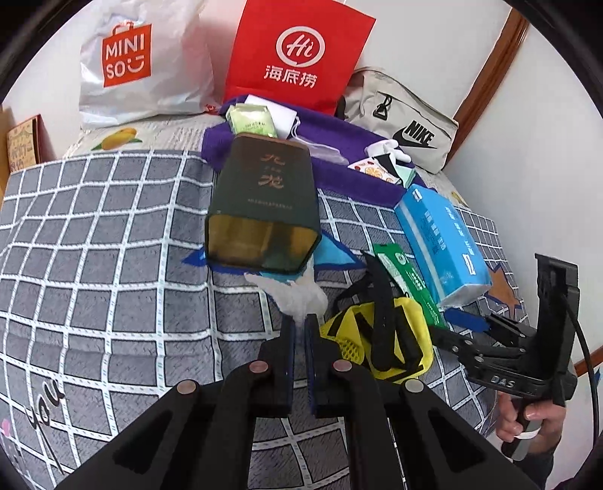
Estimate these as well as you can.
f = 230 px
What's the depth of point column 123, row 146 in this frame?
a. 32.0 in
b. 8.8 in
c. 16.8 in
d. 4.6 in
b
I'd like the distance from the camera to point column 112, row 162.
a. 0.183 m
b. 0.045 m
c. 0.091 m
a
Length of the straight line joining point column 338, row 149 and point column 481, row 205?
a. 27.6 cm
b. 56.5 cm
b
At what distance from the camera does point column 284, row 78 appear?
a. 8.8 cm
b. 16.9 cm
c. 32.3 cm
c
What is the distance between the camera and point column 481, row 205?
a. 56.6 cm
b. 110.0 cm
a
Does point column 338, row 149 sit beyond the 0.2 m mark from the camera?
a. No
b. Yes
b
